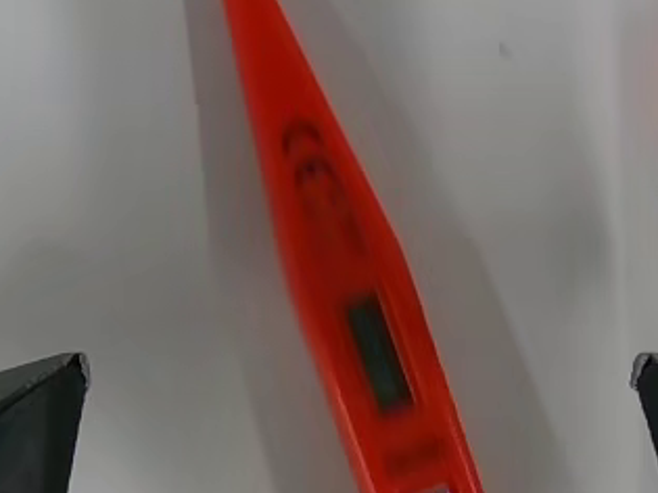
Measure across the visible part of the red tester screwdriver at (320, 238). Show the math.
Actual size ≈ 1.6 cm
Edges: (281, 253), (385, 216)
Size in pixels = √((385 - 281)² + (253 - 216)²) = 110 px
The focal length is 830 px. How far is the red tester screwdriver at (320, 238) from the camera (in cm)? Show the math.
Distance from the camera = focal length · actual size / size in pixels = 830 · 1.6 / 110 = 12.1 cm
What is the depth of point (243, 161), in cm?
12.5
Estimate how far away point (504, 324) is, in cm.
13.4
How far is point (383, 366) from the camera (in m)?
0.118
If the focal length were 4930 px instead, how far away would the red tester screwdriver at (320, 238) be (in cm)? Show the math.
Distance from the camera = focal length · actual size / size in pixels = 4930 · 1.6 / 110 = 71.7 cm
